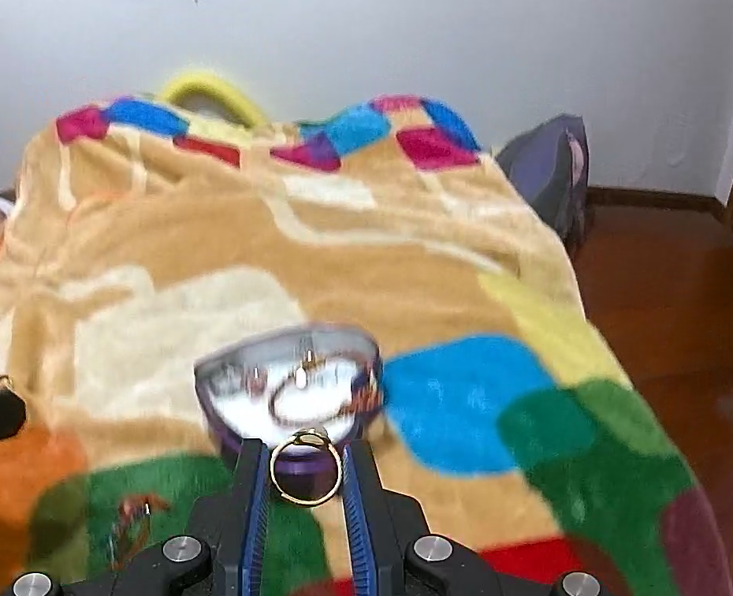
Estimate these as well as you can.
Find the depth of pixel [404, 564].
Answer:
Along the camera's viewing axis, pixel [404, 564] is 8 cm out.
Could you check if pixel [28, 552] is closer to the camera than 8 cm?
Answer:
Nope
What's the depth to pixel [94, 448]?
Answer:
The camera's distance to pixel [94, 448] comes out to 23 cm.
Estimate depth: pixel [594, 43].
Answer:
Seen from the camera, pixel [594, 43] lies at a depth of 135 cm.
